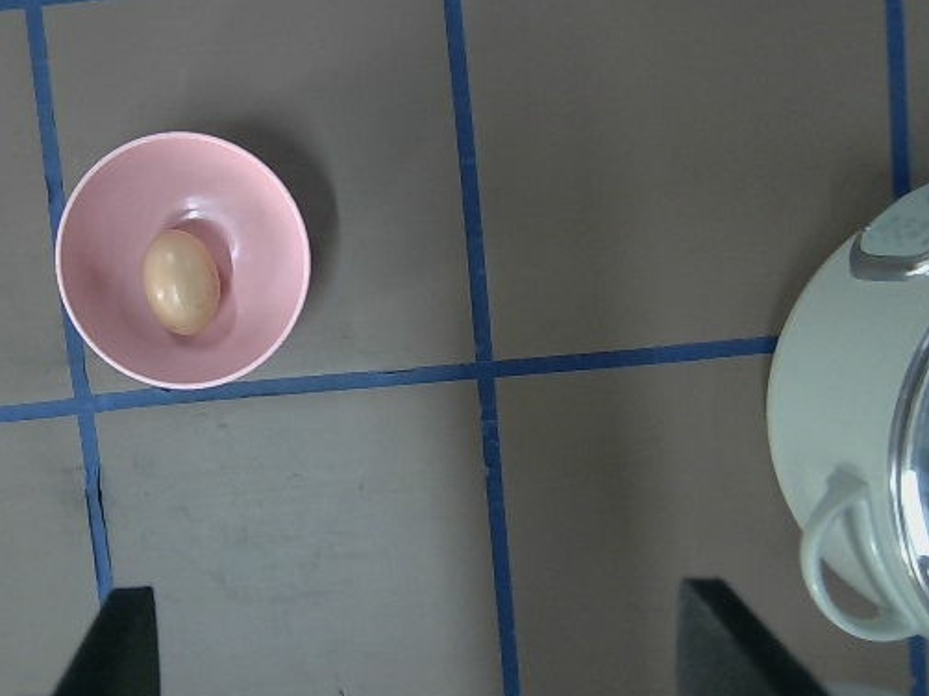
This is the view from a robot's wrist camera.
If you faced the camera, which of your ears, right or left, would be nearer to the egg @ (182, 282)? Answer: right
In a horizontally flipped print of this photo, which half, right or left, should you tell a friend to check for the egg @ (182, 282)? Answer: right
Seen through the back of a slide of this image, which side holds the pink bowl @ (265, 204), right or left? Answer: right
